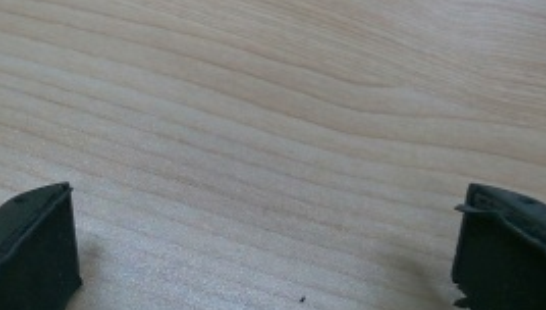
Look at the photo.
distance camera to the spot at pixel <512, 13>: 0.17 m
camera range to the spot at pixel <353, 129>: 0.13 m
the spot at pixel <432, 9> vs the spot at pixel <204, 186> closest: The spot at pixel <204, 186>
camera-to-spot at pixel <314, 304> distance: 0.10 m
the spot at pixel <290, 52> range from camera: 0.14 m
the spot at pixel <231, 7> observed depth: 0.15 m
